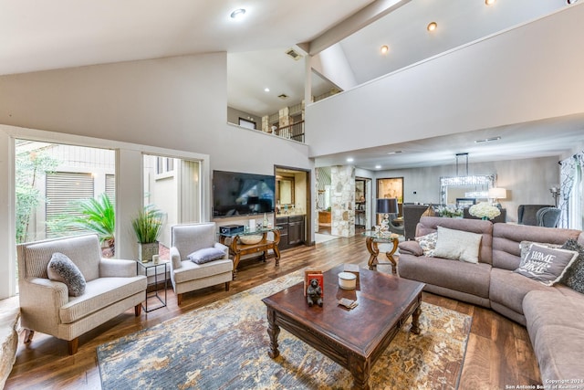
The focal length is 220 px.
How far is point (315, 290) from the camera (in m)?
1.81
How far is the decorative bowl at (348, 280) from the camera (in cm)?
209.2
